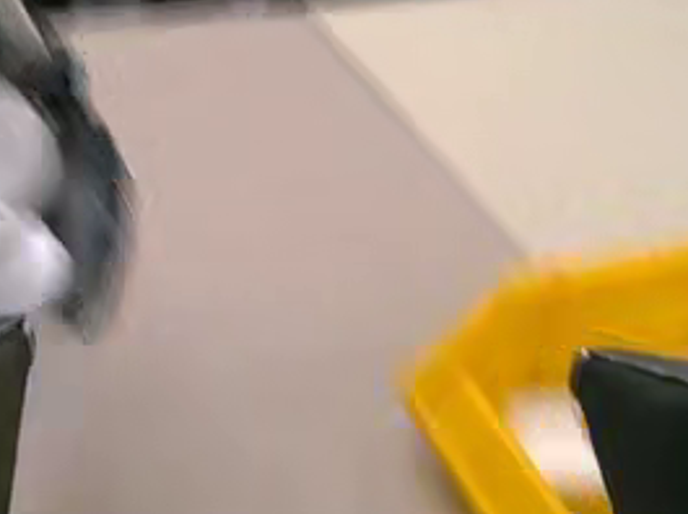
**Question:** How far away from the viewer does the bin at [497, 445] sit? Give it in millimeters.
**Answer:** Approximately 371 millimeters.

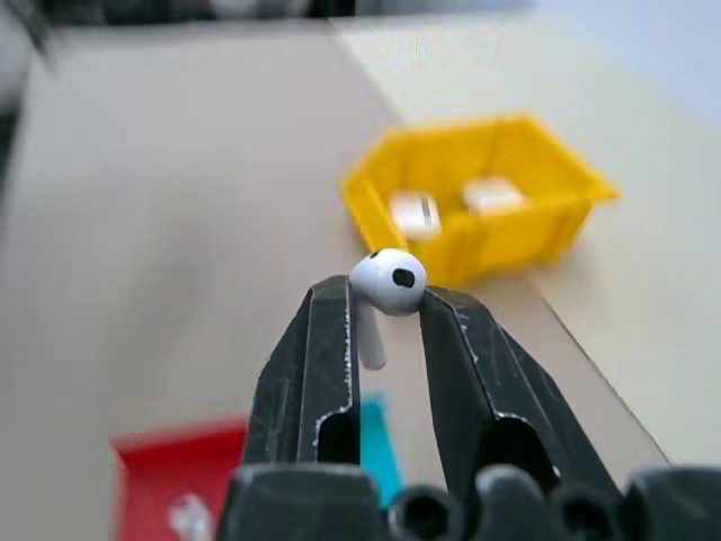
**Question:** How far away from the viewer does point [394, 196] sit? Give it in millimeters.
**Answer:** Approximately 383 millimeters.

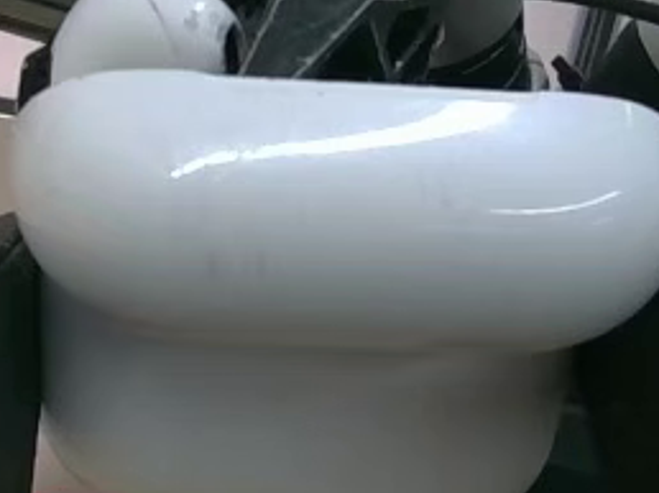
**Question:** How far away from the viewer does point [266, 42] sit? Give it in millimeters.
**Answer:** Approximately 110 millimeters.

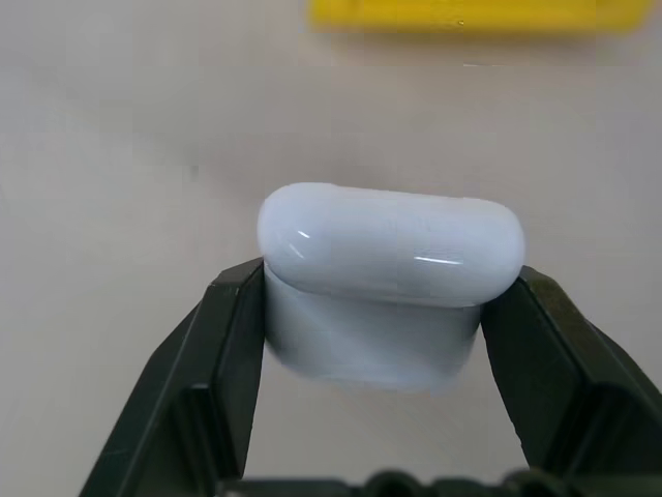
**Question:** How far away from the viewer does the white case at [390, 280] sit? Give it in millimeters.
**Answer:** Approximately 74 millimeters.

